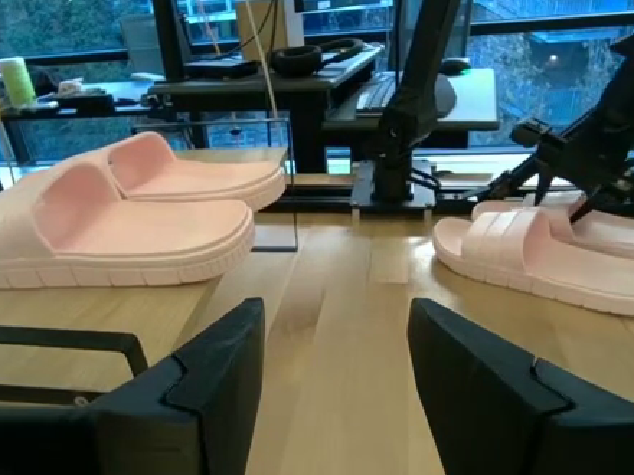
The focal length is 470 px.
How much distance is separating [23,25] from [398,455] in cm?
402.0

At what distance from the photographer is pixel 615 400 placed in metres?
0.064

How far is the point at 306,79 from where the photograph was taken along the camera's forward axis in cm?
102.1

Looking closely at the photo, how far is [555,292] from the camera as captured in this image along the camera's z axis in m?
0.507

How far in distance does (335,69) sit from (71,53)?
3072 mm

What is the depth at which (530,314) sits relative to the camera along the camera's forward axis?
496mm

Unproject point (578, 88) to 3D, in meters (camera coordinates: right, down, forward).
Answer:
(1.689, -0.965, 3.083)

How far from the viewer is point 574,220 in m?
0.586

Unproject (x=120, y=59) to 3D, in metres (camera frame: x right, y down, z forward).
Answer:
(-1.433, -1.294, 3.326)

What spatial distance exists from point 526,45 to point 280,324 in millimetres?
3162

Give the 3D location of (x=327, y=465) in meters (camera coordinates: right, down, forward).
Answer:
(0.008, 0.171, 0.347)

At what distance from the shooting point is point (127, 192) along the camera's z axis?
383 mm

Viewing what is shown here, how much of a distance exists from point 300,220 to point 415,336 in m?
0.631

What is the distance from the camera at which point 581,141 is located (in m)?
0.556

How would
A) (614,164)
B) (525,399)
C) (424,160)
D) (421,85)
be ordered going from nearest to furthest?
(525,399) < (614,164) < (421,85) < (424,160)

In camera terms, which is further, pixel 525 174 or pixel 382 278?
pixel 525 174

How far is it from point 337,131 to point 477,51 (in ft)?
8.291

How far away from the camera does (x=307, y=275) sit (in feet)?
1.930

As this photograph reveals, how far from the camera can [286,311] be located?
20.52 inches

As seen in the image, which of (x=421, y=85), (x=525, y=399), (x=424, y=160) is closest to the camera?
(x=525, y=399)

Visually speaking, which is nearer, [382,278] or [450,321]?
[450,321]

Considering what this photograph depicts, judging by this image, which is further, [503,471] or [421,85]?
[421,85]

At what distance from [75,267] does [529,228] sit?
45.4cm
